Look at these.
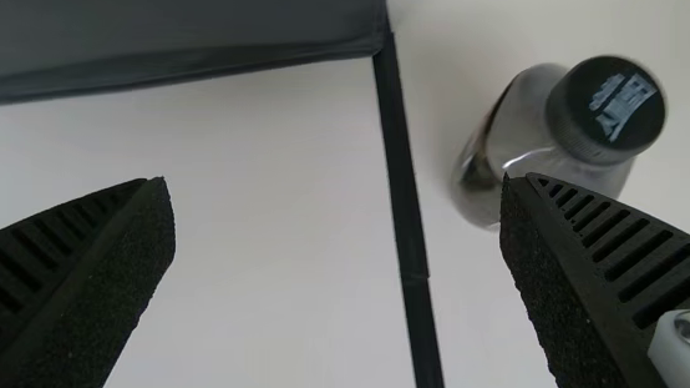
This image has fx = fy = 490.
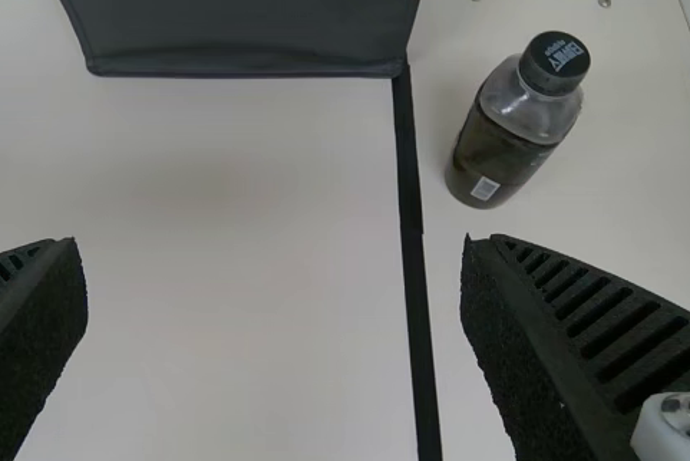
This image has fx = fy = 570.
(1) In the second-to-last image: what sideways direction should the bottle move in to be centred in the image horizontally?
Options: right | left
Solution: left
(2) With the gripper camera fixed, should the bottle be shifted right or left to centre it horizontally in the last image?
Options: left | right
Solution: left
